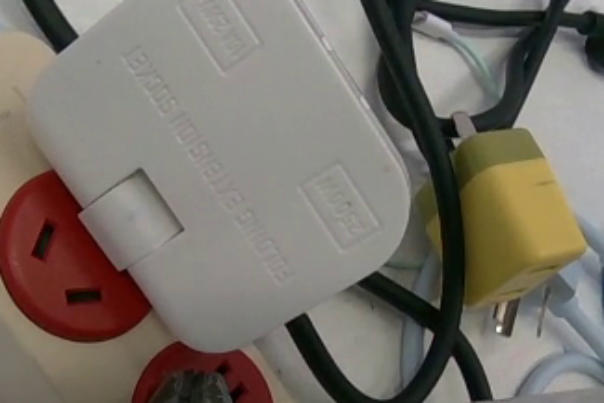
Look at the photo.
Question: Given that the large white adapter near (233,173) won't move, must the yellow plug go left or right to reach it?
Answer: Left.

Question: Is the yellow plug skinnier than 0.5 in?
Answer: No.

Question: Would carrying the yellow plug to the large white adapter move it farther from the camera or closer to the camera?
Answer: Closer.

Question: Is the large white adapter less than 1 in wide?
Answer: No.

